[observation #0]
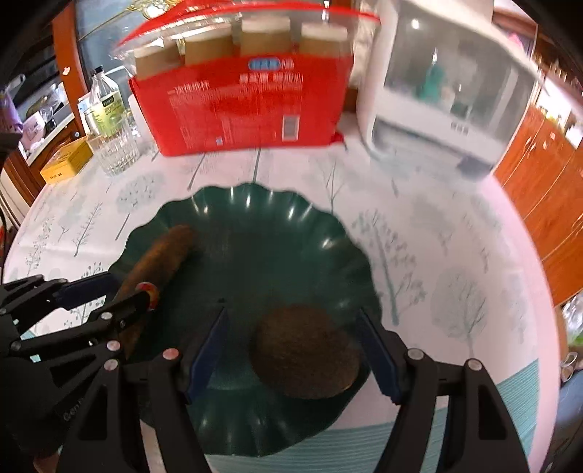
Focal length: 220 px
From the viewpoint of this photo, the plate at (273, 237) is 0.205 m away.
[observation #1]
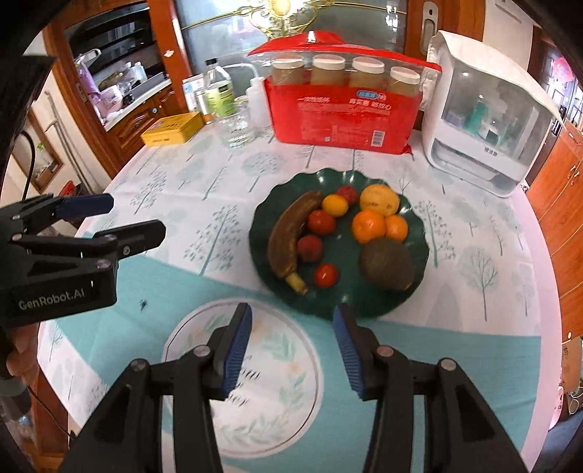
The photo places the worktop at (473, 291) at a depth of 0.240 m.
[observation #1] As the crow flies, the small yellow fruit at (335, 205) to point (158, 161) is 0.465 m.
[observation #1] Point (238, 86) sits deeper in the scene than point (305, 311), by 0.226 m.
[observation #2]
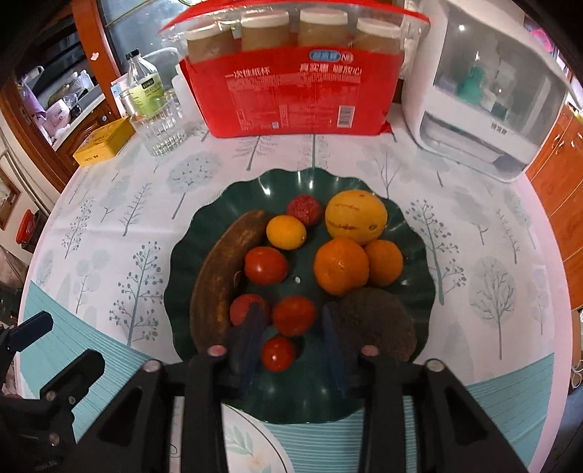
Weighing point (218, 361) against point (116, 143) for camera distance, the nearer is point (218, 361).
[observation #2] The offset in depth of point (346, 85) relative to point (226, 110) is -0.040 m.
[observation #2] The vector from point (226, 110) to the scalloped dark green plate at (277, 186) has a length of 0.147 m.
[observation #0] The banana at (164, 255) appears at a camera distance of 0.163 m.
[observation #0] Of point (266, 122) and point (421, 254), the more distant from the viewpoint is point (266, 122).
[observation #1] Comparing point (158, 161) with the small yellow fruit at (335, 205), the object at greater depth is point (158, 161).
